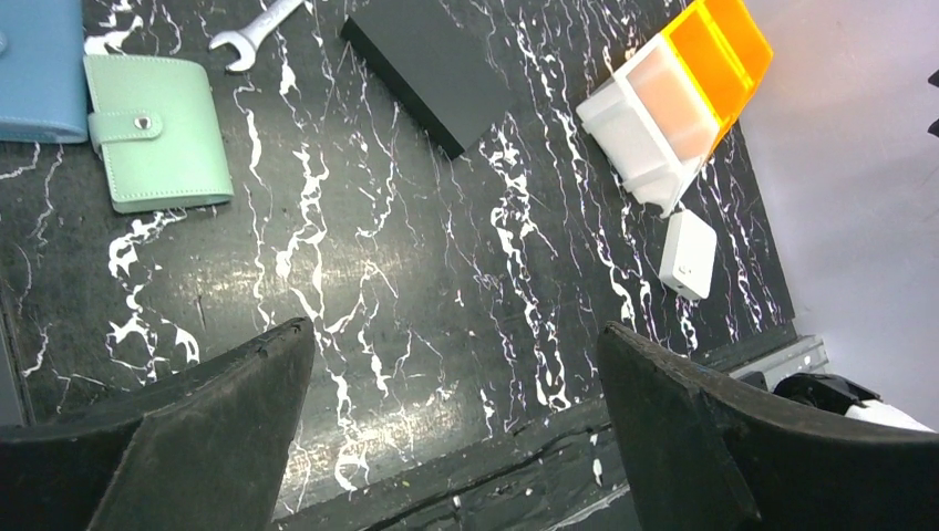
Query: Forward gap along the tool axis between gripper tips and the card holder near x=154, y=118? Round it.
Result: About 21 centimeters
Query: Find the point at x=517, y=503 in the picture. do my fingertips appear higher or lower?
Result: Higher
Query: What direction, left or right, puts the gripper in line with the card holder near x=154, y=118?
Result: Left
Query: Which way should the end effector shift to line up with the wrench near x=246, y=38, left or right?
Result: Left
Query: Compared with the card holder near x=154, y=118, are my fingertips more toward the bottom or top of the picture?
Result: Bottom
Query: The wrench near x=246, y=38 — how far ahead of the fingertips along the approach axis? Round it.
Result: About 32 centimeters
